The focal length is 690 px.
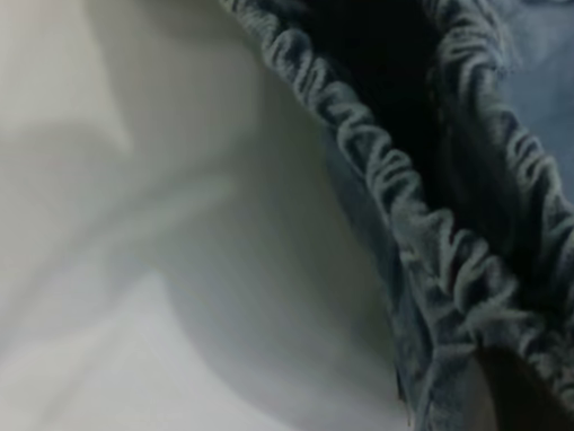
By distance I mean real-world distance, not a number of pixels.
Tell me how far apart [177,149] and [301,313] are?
0.288 feet

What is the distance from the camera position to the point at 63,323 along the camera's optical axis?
0.220 metres

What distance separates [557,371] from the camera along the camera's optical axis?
0.117m

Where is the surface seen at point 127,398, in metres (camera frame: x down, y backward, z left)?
(0.064, -0.237, 0.055)

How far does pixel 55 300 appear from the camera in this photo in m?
0.216

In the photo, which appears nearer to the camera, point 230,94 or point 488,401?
point 488,401

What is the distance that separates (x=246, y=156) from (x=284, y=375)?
0.094 m

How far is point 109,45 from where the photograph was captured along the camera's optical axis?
0.673 ft

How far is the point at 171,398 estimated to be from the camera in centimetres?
24.8

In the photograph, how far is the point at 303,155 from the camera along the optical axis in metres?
0.256

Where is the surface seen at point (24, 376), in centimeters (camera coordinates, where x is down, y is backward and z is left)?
(5.1, -21.7, 8.3)

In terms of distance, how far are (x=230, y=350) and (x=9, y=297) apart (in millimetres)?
84

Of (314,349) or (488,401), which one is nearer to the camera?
(488,401)

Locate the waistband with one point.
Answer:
(460, 281)

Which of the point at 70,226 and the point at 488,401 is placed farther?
the point at 70,226

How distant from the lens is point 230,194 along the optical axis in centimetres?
24.3

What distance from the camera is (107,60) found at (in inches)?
8.10

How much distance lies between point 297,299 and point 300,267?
13 millimetres
